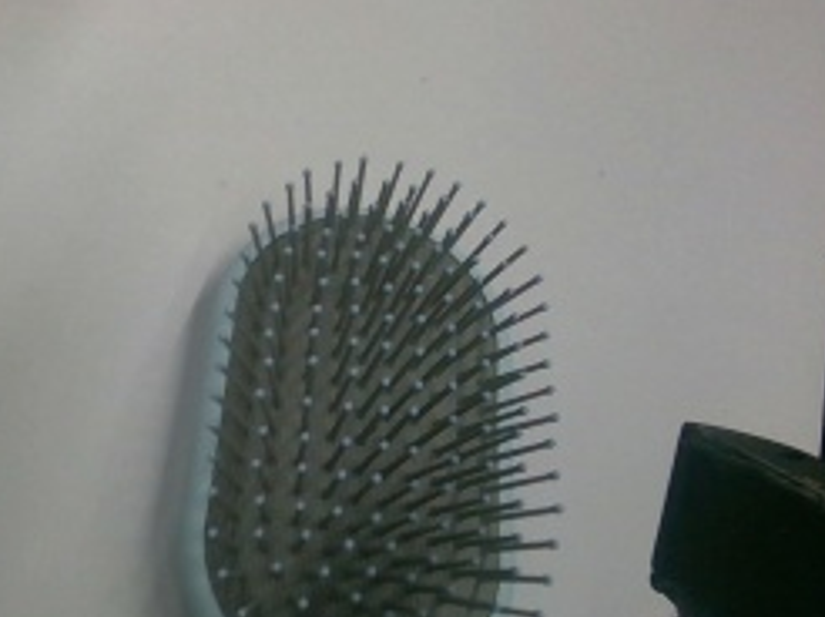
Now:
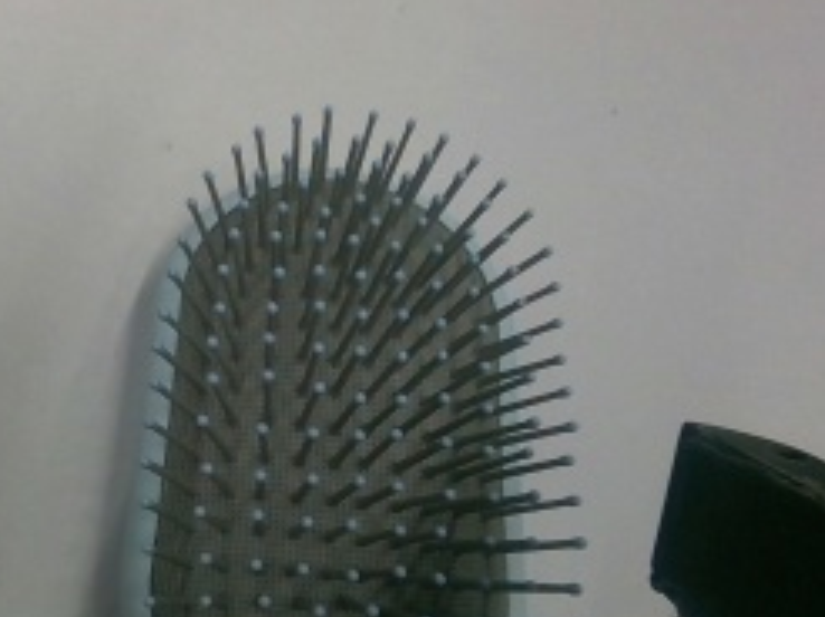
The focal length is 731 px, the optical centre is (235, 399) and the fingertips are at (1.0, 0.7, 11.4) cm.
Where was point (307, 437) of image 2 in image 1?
[340, 446]
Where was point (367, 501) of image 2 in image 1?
[385, 501]
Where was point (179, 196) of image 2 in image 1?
[238, 221]
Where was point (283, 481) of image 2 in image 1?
[315, 482]
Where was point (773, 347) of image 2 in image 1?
[734, 374]
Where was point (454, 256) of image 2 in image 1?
[462, 279]
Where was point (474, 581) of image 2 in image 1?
[470, 570]
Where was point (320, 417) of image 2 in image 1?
[351, 425]
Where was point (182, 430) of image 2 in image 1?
[235, 438]
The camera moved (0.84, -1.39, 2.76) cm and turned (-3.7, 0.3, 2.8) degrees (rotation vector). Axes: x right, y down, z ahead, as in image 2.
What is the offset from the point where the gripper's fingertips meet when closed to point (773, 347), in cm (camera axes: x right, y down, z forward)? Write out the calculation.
Same point in image 1: (734, 374)
Lens distortion: small
Corrected for the turn = (734, 374) rotated by (3.7, -0.3, -2.8) degrees = (728, 302)
Parallax in x = 728 − 773 = -45 px
Pixels from centre = 728 − 235 = 493 px
Depth = (focal length × move right − pixels from centre × move ahead) ÷ parallax = (731 × 0.84 − 493 × 2.76) ÷ (-45) = (614.04 − 1360.68) ÷ (-45) = -746.64 ÷ (-45) = 16.6 cm
Right of the camera ≈ 12.4 cm
Down from the camera ≈ -1.2 cm
From the fingertips = (right, down, depth) − fingertips = (12.4, -1.2, 16.6) − (1.0, 0.7, 11.4) = (11.4, -1.9, 5.2) cm
If I closed now, would that point be between the fingertips? no
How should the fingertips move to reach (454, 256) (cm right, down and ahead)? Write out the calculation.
Same point in image 1: (462, 279)
Lens distortion: small
Corrected for the turn = (462, 279) rotated by (3.7, -0.3, -2.8) degrees = (453, 219)
Parallax in y = 219 − 256 = -37 px
Pixels from centre = 219 − 399 = -180 px
Depth = (focal length × move down − pixels from centre × move ahead) ÷ parallax = (731 × (-1.39) − (-180) × 2.76) ÷ (-37) = (-1016.09 − (-496.8)) ÷ (-37) = -519.29 ÷ (-37) = 14.0 cm
Right of the camera = (x − centre x) × depth ÷ focal length = (454 − 235) × 14.0 ÷ 731 = 4.2 cm
Down from the camera = (y − centre y) × depth ÷ focal length = (256 − 399) × 14.0 ÷ 731 = -2.7 cm
From the fingertips = (right, down, depth) − fingertips = (4.2, -2.7, 14.0) − (1.0, 0.7, 11.4) = (3.2, -3.4, 2.6) cm
If I closed now, would that point be between the fingertips? no
